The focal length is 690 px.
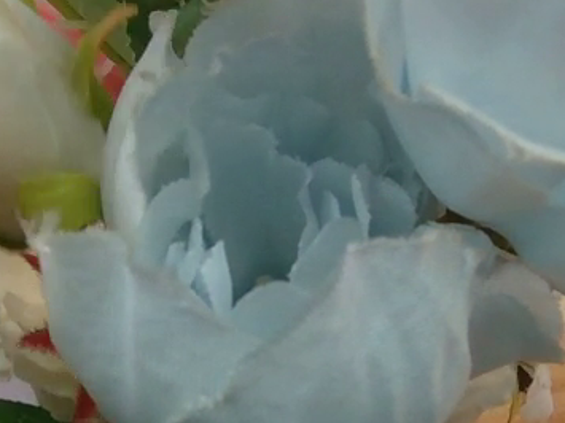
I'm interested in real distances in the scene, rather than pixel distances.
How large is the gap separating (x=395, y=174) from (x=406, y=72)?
1.3cm

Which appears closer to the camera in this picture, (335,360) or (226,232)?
(335,360)

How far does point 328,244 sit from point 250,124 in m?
0.018

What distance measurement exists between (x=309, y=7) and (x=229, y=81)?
0.013 m

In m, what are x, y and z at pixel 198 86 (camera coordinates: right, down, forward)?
(-0.010, -0.015, 0.084)

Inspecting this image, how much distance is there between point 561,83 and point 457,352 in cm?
3.0

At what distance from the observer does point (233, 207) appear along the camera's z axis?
84mm

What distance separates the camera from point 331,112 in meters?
0.085

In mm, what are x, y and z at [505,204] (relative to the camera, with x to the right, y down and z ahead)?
(25, -1, 77)

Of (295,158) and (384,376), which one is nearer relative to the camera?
(384,376)

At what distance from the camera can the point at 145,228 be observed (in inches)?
3.07

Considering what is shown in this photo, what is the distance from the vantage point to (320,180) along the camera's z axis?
83 millimetres

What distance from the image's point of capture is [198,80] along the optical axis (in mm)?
84

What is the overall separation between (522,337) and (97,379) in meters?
0.051

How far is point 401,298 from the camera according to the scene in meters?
0.067

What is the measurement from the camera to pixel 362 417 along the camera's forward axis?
0.065m

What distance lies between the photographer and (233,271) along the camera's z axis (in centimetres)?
8.3

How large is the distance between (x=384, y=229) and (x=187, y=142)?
0.026 meters

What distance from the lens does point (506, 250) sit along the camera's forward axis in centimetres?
8.4

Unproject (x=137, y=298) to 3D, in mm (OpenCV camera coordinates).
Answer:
(-15, 9, 69)
